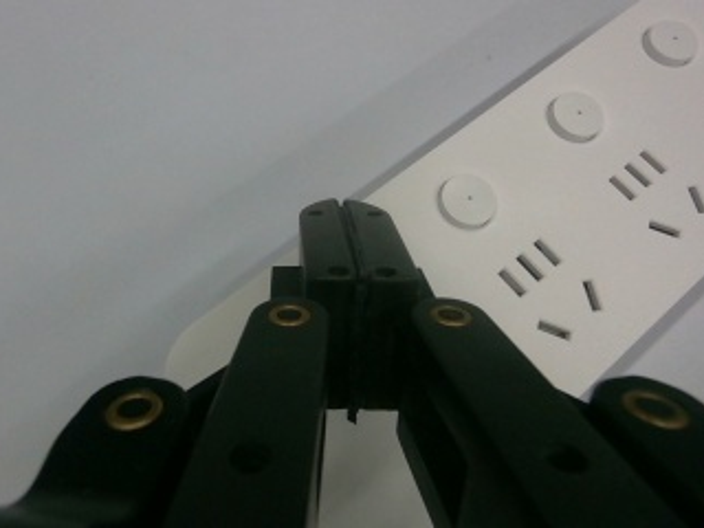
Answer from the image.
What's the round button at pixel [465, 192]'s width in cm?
1.4 cm

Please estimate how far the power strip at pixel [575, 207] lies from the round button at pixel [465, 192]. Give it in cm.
2.9 cm

